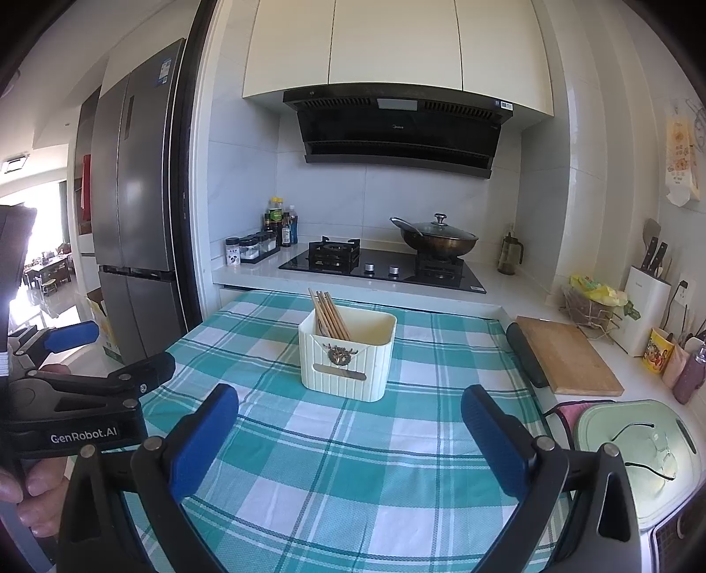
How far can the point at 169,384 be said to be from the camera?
0.45m

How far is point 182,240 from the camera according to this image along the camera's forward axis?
82.2 cm

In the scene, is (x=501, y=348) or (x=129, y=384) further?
(x=501, y=348)

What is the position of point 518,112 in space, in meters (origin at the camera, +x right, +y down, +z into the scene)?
(0.671, -0.759, 0.703)

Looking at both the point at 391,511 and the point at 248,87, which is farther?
the point at 248,87

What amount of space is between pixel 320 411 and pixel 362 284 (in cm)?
48.7

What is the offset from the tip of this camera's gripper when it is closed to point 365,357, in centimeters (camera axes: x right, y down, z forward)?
(2.6, 4.7, 29.7)

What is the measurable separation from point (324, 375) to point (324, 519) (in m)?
0.25

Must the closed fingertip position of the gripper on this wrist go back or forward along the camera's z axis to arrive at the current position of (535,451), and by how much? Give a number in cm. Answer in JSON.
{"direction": "back", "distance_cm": 6.5}

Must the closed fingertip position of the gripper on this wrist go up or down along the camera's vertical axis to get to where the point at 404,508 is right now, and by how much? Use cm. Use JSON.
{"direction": "down", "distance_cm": 22.7}

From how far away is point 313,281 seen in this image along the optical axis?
86.2 centimetres

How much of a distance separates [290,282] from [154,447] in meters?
0.82

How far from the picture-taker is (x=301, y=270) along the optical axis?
952mm

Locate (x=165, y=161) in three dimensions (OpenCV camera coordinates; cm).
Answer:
(-68.0, -53.6, 73.1)

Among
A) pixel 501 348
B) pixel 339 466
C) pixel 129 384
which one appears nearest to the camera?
pixel 129 384

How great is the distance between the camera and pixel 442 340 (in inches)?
26.17

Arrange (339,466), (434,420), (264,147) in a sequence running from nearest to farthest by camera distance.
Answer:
(339,466), (434,420), (264,147)

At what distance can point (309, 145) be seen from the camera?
109.9cm

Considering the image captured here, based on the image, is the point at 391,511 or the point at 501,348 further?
the point at 501,348

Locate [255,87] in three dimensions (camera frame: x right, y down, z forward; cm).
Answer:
(-38.1, -89.2, 79.4)

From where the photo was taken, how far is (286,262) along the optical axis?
1.06 m

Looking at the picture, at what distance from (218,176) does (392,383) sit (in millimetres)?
914

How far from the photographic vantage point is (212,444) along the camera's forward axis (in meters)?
0.09

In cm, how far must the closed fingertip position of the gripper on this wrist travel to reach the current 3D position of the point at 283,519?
27.3

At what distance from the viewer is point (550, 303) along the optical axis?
774 millimetres

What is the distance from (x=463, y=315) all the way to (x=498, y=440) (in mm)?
763

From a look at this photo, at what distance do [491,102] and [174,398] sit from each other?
1258mm
